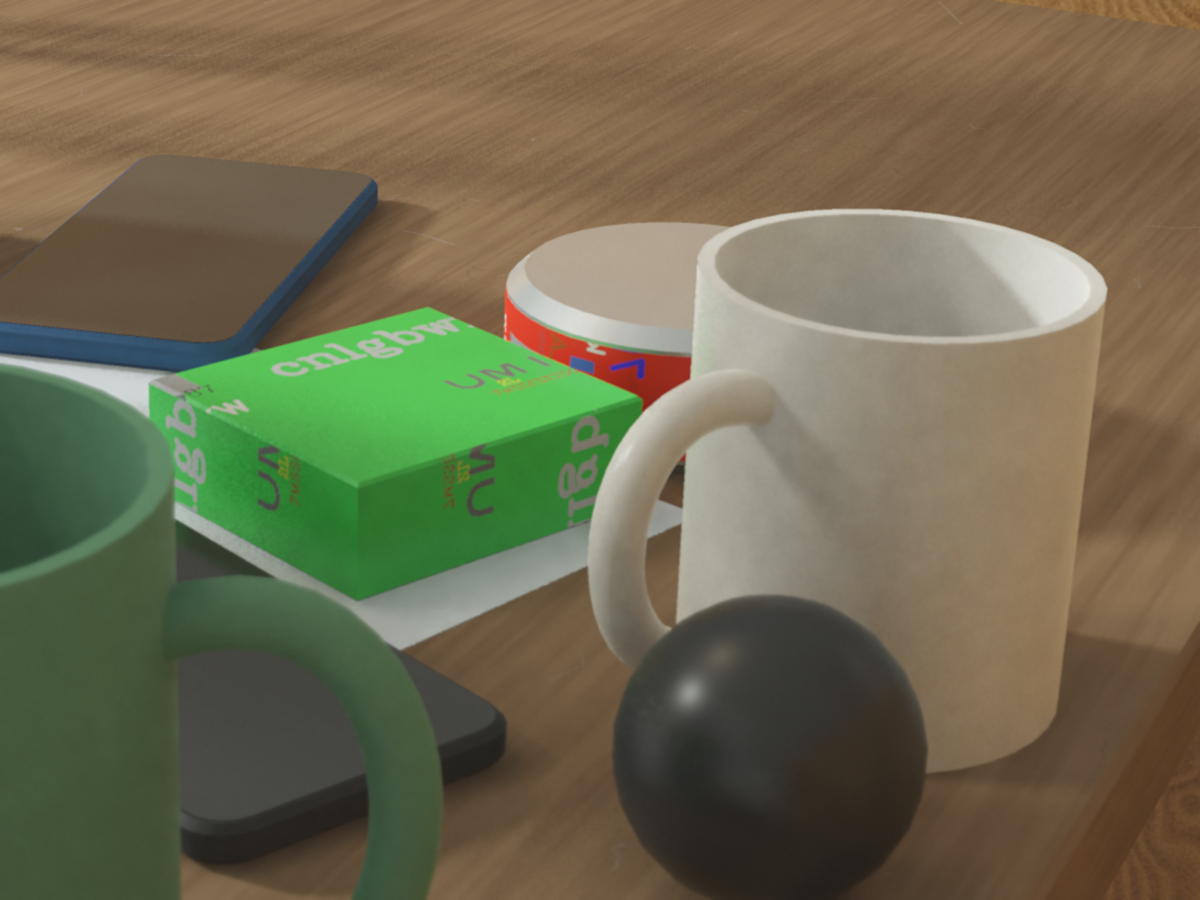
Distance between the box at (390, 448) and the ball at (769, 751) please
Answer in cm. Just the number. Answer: 16
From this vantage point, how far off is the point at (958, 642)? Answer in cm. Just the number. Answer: 50
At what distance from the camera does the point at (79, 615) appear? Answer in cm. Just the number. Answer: 35
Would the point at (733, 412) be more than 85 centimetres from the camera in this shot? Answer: no
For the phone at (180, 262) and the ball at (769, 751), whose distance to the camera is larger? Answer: phone
